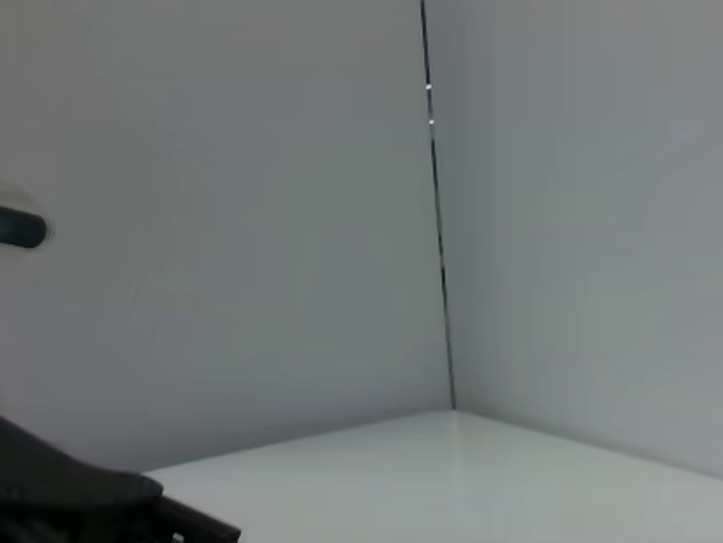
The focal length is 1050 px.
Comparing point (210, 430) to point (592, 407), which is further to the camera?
point (210, 430)

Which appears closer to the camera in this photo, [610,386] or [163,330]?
[610,386]

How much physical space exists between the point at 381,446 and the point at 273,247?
212 millimetres

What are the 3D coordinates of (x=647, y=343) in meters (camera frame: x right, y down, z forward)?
(0.207, 0.052, 0.761)

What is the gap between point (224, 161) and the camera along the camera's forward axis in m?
0.958

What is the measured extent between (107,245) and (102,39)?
17.3cm

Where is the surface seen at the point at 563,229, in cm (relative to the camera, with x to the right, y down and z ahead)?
(16.1, -3.3, 83.9)

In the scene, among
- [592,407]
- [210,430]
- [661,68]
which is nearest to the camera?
[661,68]

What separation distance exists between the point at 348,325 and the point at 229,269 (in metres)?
0.127

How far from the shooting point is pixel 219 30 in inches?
37.23

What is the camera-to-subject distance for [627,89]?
0.744 meters

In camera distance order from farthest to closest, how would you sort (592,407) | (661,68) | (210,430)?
(210,430), (592,407), (661,68)

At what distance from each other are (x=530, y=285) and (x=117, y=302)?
0.360 meters

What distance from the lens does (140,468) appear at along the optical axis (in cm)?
95.5

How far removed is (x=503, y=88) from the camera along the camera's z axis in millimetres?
888

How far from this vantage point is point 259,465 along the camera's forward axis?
890mm

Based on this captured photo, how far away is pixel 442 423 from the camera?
970 millimetres

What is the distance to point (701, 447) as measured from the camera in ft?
2.373

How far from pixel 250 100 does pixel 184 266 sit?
16.0 cm

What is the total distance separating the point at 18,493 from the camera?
15.46 inches

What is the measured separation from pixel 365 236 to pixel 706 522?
0.469 m

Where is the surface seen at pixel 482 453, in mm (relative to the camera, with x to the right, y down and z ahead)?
(98, 148, 850)

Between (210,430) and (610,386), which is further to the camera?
(210,430)
